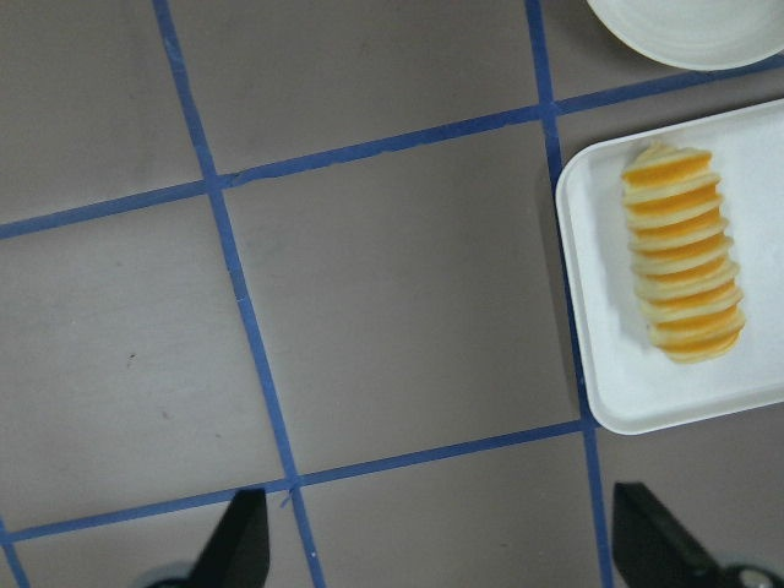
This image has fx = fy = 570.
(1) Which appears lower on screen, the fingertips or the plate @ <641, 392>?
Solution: the fingertips
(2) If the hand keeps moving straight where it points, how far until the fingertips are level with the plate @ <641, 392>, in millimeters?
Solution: approximately 276 millimeters
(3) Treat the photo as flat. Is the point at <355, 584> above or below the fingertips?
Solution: below
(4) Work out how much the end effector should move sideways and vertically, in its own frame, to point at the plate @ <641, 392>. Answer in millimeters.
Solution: 178 millimeters to the right, 44 millimeters down
